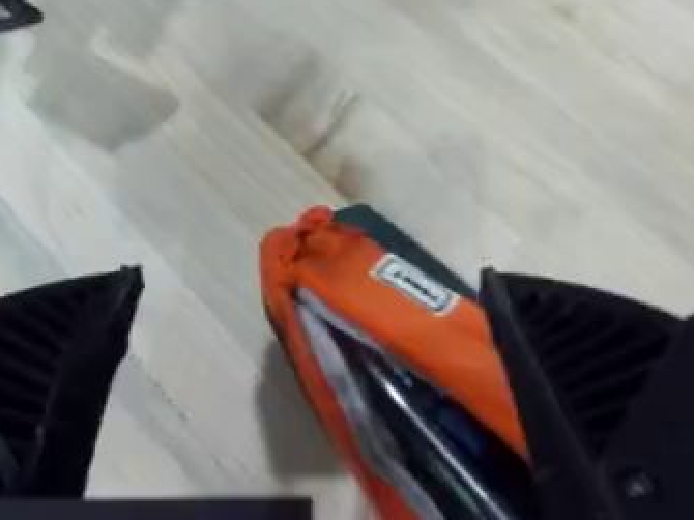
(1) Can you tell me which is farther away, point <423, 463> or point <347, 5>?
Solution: Point <347, 5>.
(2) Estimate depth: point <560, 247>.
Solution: 37.1 cm.
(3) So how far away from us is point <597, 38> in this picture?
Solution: 37.9 cm.
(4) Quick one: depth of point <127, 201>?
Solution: 41.1 cm.
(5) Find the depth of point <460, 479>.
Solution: 29.5 cm.
